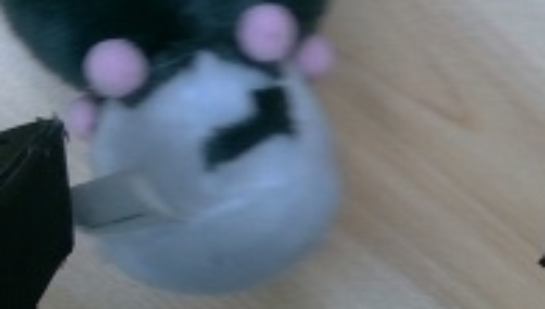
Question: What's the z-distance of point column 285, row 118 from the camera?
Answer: approx. 4.4 in

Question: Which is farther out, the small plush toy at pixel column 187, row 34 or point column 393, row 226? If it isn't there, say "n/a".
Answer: point column 393, row 226

